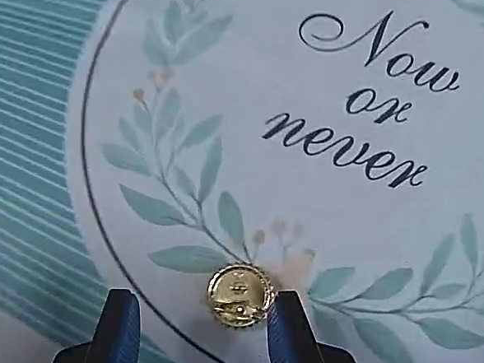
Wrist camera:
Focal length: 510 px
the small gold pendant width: 0.7 inches
